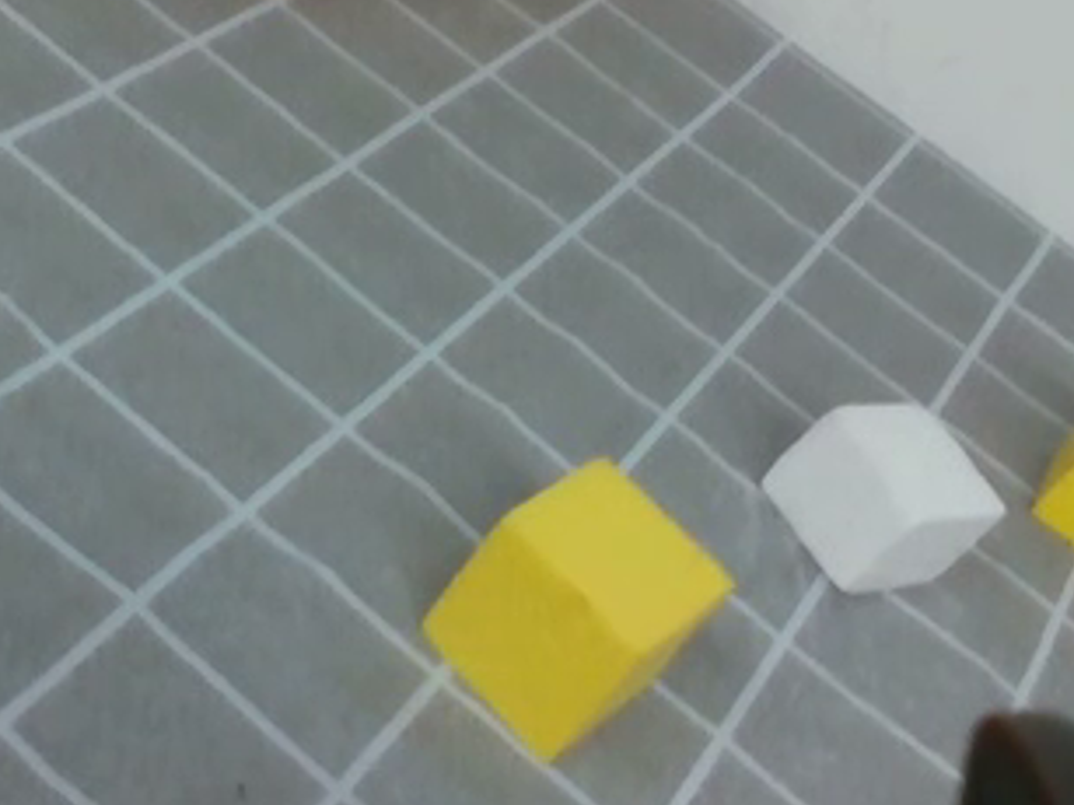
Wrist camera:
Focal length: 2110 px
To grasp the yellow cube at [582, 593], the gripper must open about 4.8 cm.
